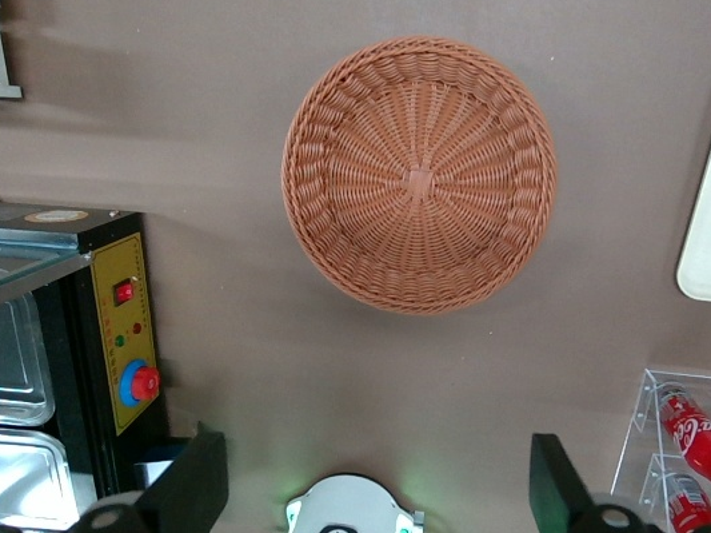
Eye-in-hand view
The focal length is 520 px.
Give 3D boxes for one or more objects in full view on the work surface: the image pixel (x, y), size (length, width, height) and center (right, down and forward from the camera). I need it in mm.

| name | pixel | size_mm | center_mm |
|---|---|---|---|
| round wicker basket | [419, 172] | [285, 285, 55] | [72, -95, 580] |

